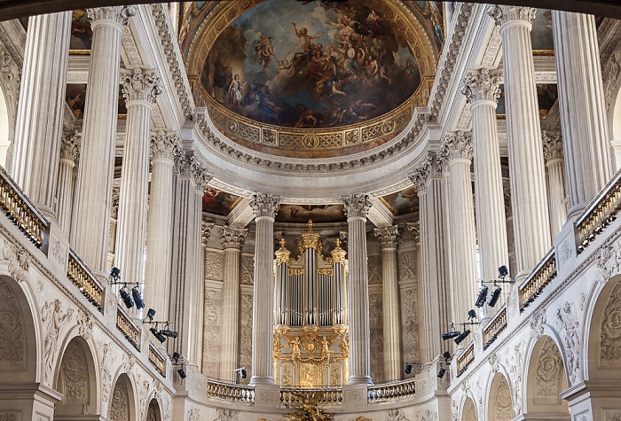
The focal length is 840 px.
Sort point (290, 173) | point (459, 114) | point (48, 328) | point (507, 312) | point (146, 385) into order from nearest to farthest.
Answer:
point (48, 328) → point (507, 312) → point (146, 385) → point (459, 114) → point (290, 173)

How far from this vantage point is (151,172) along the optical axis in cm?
3341

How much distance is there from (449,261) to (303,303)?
9.07 m

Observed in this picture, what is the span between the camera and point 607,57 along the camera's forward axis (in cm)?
2670

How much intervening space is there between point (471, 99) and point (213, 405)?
583 inches

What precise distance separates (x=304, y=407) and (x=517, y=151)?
16249 millimetres

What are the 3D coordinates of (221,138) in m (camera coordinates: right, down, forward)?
(-3.72, -2.99, 34.97)

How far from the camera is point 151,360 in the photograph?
25.1 m

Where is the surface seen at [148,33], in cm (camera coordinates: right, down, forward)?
(-500, -548, 2592)

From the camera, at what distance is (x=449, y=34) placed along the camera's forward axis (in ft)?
92.7

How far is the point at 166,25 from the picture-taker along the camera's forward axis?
26.8 metres

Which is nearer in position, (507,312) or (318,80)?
(507,312)

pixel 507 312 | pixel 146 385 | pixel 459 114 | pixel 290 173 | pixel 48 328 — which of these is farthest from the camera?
pixel 290 173

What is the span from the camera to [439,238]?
106ft

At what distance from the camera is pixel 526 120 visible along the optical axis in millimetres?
21234

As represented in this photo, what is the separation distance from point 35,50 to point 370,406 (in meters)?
21.1

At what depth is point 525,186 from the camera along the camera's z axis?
818 inches

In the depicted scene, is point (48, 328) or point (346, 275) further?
point (346, 275)

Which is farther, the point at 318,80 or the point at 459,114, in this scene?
the point at 318,80

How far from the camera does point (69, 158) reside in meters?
32.1

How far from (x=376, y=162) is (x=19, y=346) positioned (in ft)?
77.7

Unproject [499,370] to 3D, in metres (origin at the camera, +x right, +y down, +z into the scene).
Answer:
(4.75, 4.01, 21.06)

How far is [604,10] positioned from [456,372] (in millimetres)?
21665
